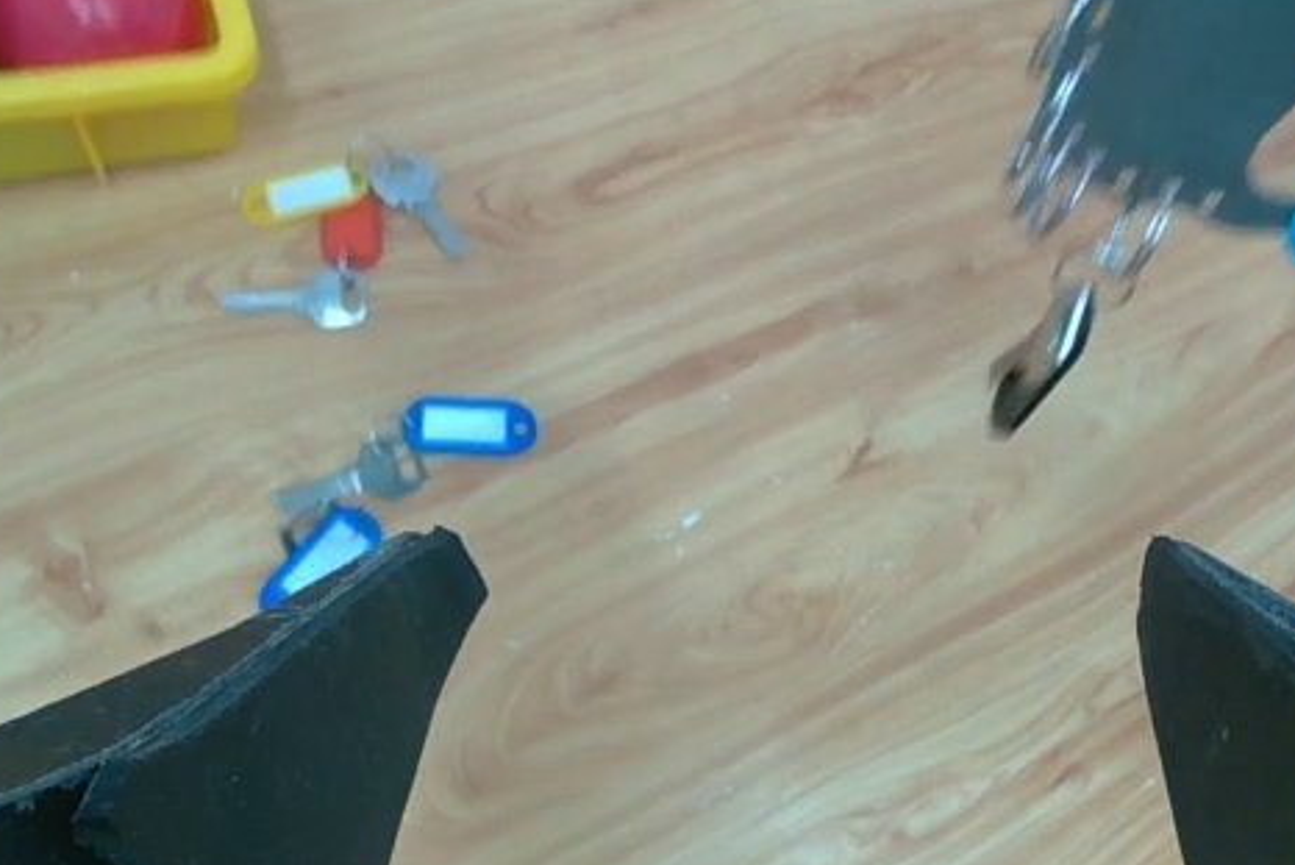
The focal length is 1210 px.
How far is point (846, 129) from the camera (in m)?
0.558
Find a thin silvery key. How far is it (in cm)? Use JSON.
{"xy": [384, 477], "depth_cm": 43.4}
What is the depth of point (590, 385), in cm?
47.2
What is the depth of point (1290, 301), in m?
0.582
